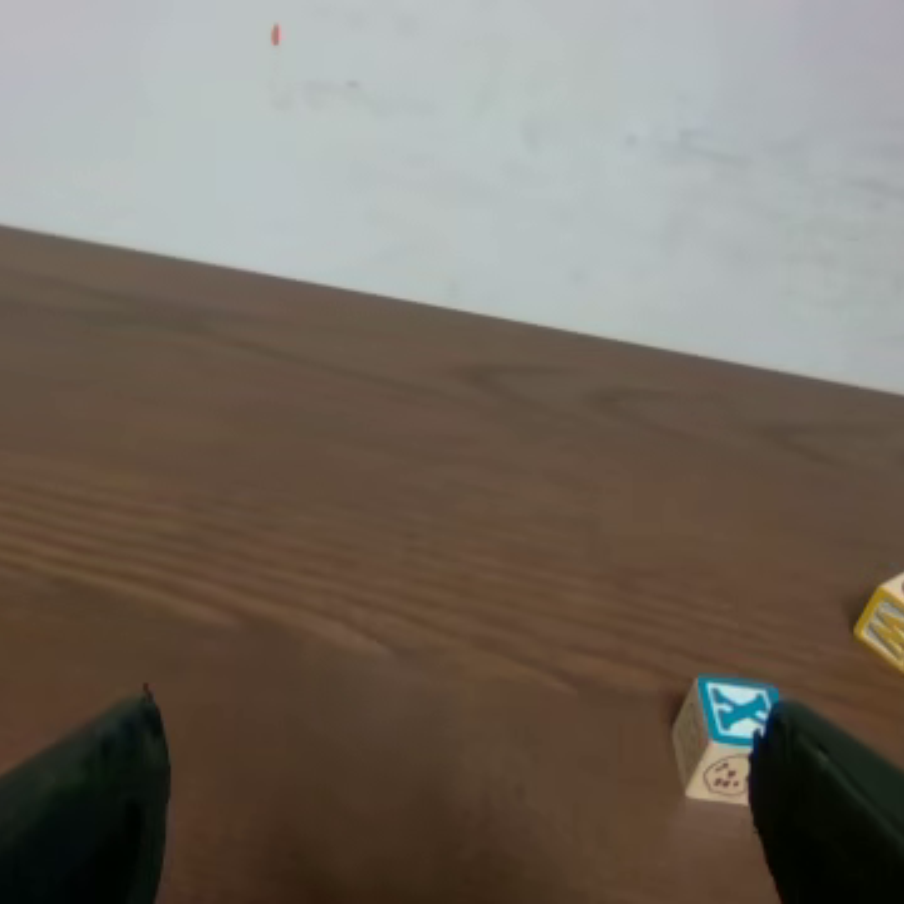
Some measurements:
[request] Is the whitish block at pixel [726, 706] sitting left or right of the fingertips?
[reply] The whitish block at pixel [726, 706] is positioned to the gripper's right.
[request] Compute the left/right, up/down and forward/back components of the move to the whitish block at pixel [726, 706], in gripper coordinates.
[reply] Using the gripper's own axes, the move from the fingertips to the whitish block at pixel [726, 706] is 9.2 cm to the right, 13.0 cm down and 14.4 cm forward.
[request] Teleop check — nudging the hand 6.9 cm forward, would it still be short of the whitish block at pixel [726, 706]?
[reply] yep
